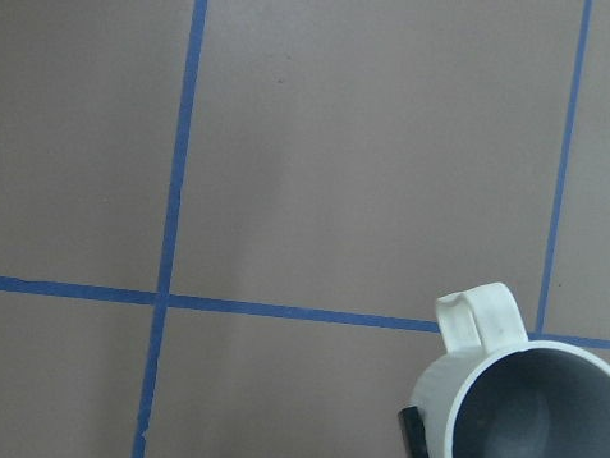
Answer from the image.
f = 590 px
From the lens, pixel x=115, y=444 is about 0.43 meters away.
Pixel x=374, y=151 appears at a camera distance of 0.53 meters.
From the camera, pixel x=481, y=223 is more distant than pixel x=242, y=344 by 0.11 meters.
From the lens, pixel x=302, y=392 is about 0.50 meters away.
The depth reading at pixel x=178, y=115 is 0.45 meters.
